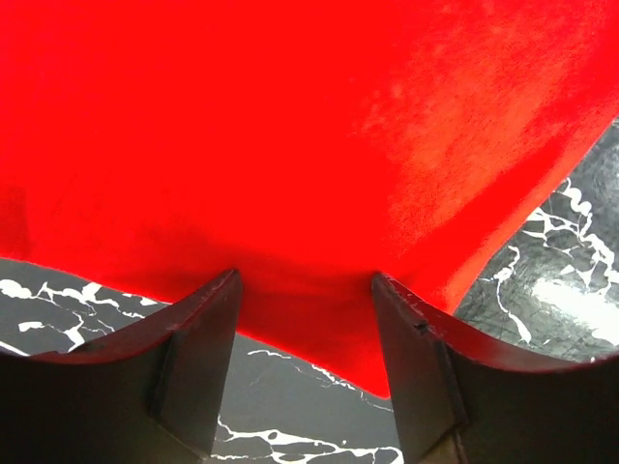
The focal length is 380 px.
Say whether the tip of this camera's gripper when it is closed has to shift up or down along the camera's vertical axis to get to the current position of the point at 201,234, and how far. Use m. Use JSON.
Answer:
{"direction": "up", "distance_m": 0.020}

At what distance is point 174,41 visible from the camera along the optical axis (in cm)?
11.6

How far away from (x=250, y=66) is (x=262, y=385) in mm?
140

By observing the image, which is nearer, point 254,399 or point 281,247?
point 281,247

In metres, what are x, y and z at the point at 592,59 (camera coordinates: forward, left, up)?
(0.116, -0.088, 0.055)

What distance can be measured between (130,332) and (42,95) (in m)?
0.089

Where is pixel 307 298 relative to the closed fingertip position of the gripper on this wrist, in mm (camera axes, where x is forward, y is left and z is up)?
(4, 0, -6)

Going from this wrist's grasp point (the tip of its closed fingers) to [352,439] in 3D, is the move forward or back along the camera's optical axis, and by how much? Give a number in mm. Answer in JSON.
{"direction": "forward", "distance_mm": 46}

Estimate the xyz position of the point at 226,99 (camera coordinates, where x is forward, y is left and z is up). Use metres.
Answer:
(0.124, 0.028, 0.045)

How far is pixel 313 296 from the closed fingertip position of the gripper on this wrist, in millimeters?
7

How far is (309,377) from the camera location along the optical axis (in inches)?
7.01

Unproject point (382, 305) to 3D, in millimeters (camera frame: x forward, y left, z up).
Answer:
(138, -26, -26)

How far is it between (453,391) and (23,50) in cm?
15.3

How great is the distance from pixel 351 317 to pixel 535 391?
0.367ft

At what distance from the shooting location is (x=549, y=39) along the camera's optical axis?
0.115 m

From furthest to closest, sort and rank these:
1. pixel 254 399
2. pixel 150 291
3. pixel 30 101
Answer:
1. pixel 254 399
2. pixel 150 291
3. pixel 30 101

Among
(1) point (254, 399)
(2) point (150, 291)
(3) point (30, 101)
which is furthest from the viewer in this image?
(1) point (254, 399)

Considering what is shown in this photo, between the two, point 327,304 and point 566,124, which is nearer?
point 566,124

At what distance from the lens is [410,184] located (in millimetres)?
135

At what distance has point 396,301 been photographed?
0.393 ft

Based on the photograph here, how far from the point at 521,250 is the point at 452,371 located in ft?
0.318

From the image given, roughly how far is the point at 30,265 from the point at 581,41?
8.53 inches

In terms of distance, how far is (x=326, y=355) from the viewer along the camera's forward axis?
0.163 m

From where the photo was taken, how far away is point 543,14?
0.369 ft

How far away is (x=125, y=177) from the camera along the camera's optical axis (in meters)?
0.133

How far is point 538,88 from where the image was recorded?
0.397 feet

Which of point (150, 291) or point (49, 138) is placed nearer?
point (49, 138)
